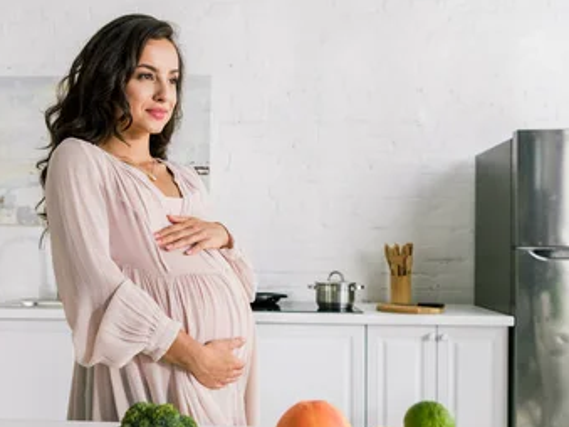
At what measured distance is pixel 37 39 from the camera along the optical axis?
4.23 m

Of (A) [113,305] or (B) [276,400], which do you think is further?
(B) [276,400]

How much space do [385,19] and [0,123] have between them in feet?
6.91

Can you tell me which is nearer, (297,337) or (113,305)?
(113,305)

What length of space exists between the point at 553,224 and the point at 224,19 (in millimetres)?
1951

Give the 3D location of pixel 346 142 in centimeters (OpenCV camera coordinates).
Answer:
(32, -37, 426)

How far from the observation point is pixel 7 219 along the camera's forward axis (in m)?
4.16

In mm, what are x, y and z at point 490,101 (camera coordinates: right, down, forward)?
(1063, -575, 4293)

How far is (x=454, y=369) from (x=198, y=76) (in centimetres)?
195

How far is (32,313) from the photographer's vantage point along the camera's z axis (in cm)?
352

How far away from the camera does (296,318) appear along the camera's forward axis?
139 inches

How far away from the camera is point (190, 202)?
1995 millimetres

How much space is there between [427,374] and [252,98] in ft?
5.51

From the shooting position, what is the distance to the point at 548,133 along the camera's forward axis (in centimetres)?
354

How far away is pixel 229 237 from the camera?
199 cm

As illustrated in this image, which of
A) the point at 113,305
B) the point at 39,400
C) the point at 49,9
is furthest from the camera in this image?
the point at 49,9

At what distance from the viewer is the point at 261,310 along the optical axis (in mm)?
3620

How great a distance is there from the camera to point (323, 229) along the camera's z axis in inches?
167

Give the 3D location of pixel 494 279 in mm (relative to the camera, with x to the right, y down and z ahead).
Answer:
(984, 316, 3860)

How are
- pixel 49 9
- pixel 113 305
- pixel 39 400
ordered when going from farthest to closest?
pixel 49 9
pixel 39 400
pixel 113 305

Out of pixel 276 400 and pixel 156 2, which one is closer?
pixel 276 400

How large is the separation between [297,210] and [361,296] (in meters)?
0.56

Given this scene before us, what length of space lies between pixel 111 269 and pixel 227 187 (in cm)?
255
